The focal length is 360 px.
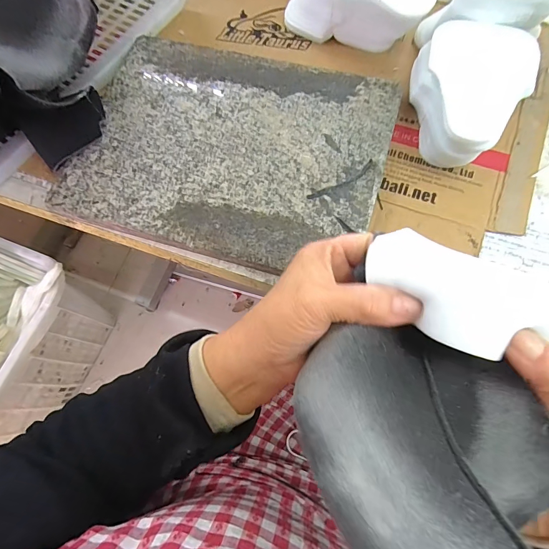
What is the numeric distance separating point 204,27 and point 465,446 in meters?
0.67

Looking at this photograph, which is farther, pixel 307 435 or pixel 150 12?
pixel 150 12

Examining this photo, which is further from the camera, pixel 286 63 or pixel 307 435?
pixel 286 63

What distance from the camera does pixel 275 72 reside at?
0.49 m

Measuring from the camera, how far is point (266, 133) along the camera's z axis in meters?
0.46

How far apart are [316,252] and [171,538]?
0.601 feet

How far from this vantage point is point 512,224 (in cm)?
42.1

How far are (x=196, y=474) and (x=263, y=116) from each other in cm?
42.3

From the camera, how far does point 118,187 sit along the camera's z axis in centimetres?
45.0

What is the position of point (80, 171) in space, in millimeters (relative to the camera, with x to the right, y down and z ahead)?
(-252, -134, 463)

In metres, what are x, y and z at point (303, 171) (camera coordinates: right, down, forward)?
(0.036, -0.127, 0.438)

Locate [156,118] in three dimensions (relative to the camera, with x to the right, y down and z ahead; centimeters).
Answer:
(-16.0, -21.2, 48.3)

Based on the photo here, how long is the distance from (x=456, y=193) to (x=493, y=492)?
34.2 cm

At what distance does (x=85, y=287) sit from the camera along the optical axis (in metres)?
1.25

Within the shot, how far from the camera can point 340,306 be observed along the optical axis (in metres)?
0.20

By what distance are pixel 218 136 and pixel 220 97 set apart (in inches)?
2.60

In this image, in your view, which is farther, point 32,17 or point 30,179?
point 30,179

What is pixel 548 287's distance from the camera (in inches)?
15.57

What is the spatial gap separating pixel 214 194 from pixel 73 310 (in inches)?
28.94

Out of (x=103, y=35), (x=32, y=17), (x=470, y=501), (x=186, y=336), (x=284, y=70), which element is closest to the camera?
(x=470, y=501)

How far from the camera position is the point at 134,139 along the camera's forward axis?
1.556ft

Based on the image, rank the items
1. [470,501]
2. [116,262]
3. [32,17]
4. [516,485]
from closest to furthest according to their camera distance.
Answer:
[470,501]
[516,485]
[32,17]
[116,262]

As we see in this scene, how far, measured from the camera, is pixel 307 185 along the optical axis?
431mm
